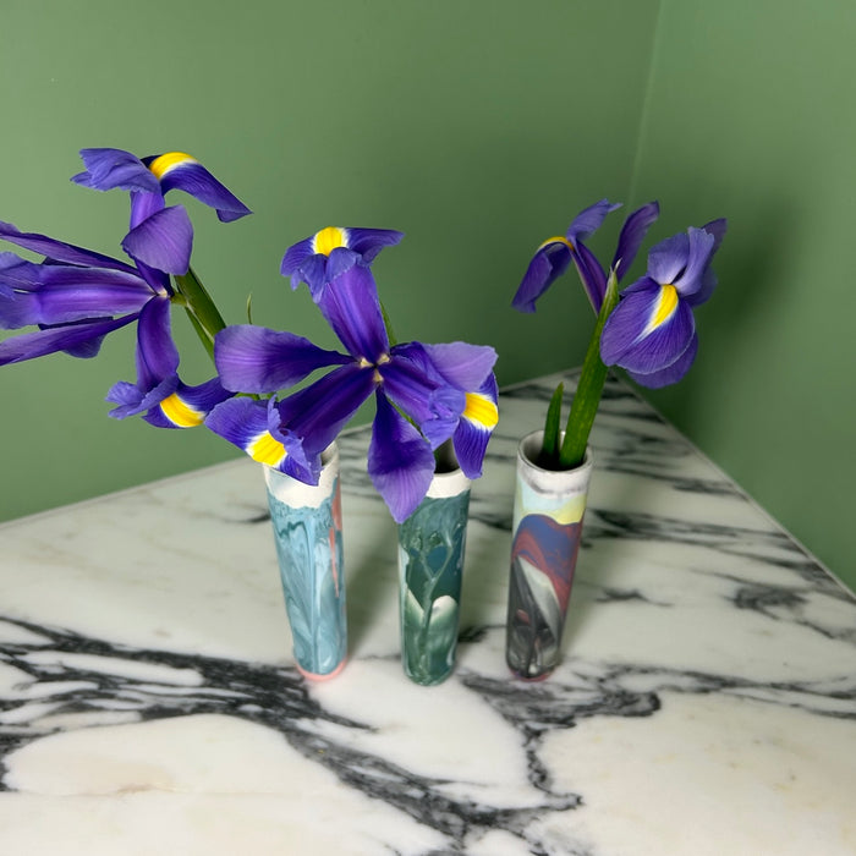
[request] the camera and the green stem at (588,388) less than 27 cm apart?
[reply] Nope
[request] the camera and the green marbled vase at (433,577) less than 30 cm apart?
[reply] Nope
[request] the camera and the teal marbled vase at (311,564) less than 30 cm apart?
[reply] Nope
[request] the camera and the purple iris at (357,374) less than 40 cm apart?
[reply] Nope
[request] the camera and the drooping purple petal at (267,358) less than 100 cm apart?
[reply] Yep
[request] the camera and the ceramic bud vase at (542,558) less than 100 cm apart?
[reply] Yep
